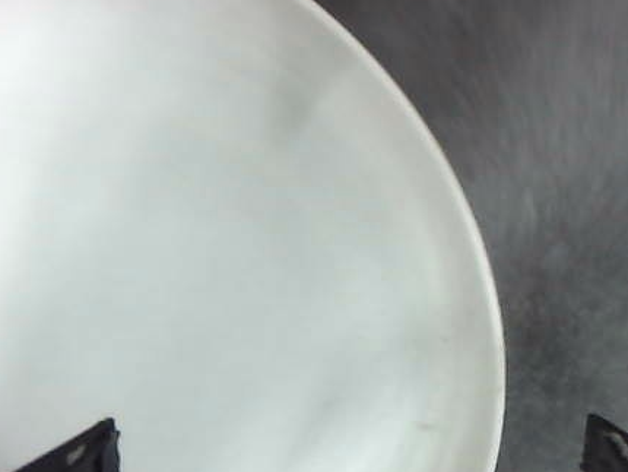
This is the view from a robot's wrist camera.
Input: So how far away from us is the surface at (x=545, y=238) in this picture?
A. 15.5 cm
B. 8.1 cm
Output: A. 15.5 cm
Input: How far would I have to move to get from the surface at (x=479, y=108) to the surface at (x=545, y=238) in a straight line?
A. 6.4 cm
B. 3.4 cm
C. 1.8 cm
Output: B. 3.4 cm
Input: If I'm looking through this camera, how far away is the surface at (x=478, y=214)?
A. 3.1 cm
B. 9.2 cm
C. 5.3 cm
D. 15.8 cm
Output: D. 15.8 cm
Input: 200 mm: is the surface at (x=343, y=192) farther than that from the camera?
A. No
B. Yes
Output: A. No
